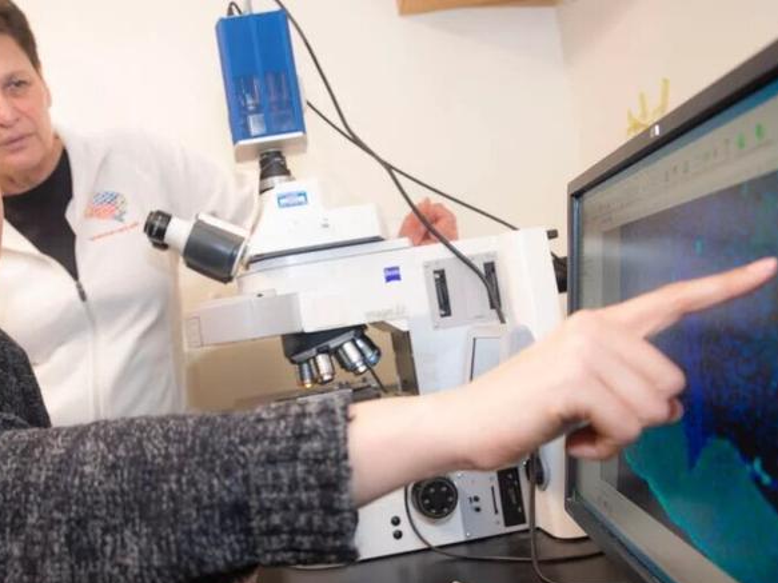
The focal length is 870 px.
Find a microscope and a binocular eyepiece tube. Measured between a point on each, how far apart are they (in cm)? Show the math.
Microscope: pixel (364, 296), depth ≈ 104.7 cm
Binocular eyepiece tube: pixel (200, 243), depth ≈ 103.8 cm
Difference across the image ≈ 20.6 cm
Depth difference = 104.7 - 103.8 = 0.9 cm
Distance = √(difference across the image² + depth difference²) = √(20.6² + 0.9²) = 20.6 cm
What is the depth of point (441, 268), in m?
1.073
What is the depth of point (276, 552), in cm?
56.0
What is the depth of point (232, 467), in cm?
56.3
